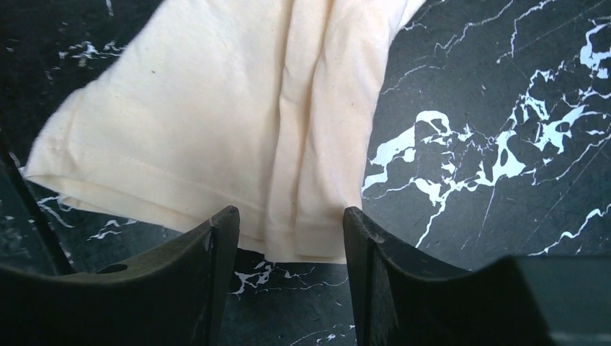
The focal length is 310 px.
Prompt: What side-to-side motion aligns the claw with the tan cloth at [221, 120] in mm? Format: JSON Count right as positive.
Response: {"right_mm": -32}

